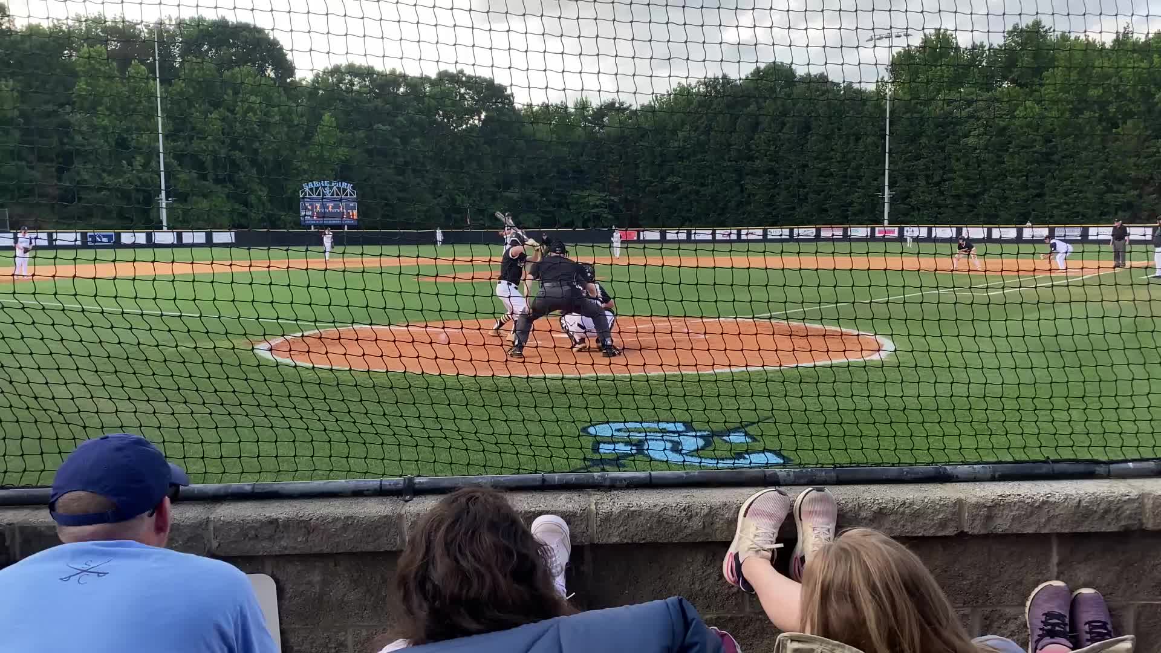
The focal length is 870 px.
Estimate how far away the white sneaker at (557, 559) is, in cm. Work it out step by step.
Opposite edges: (534, 520), (567, 598)
True span across the line of sight ≈ 30.7 cm
Apparent span = √((567 - 534)² + (598 - 520)²) = 85 px
Depth = focal length · true span / apparent span = 870 · 30.7 / 85 = 314.2 cm
